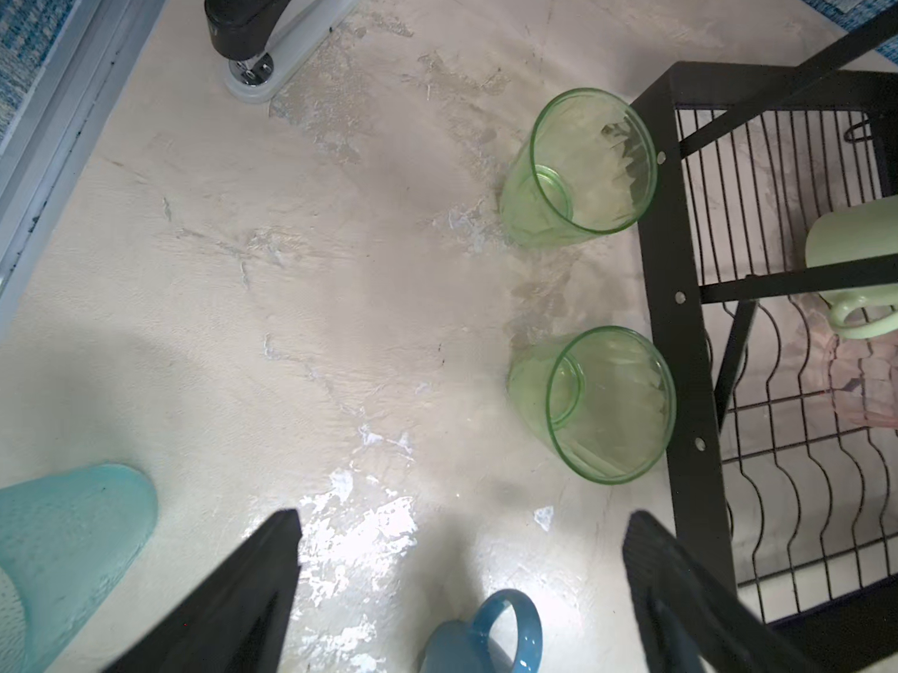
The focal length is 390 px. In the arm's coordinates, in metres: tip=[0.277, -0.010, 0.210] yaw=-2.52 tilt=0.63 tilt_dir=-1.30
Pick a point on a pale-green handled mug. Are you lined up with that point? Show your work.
Pale-green handled mug: at (868, 235)
Spot straight below the gripper: (398, 420)
Error right in the image: about 0.359 m
Error up in the image: about 0.129 m
Image right, in the arm's axes = (cos(yaw), sin(yaw)) = (cos(-2.52), sin(-2.52)) = (-0.813, -0.582)
Image up, in the arm's axes = (-sin(yaw), cos(yaw)) = (0.582, -0.813)
Move = error right * image right + error up * image up = 0.359 * (-0.813, -0.582) + 0.129 * (0.582, -0.813) = (-0.217, -0.314) m
New position = tip + move = (0.277, -0.010) + (-0.217, -0.314) = (0.060, -0.324) m
Length of the move = sqrt((-0.217)^2 + (-0.314)^2) = 0.382 m
Lined up (within 0.02 m)? 0.382 >= 0.02, so no
